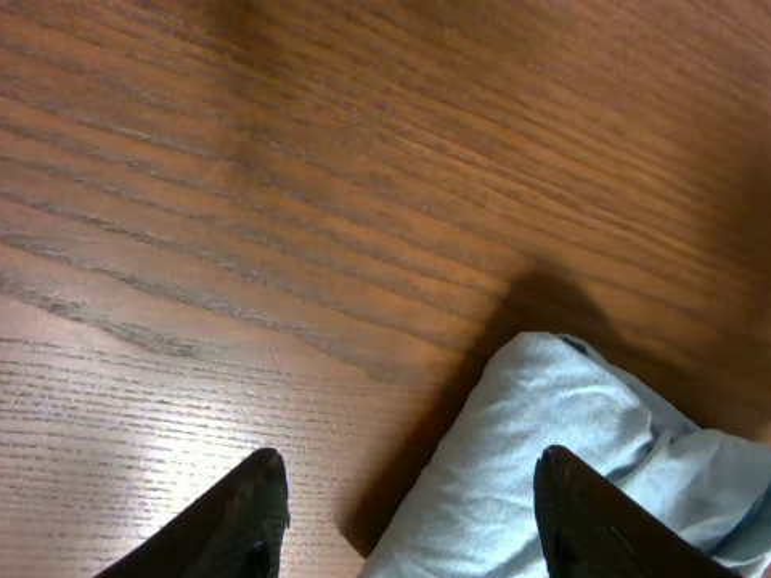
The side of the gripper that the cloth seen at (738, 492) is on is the right.
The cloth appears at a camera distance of 241 millimetres.
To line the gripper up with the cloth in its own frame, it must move 118 millimetres down.
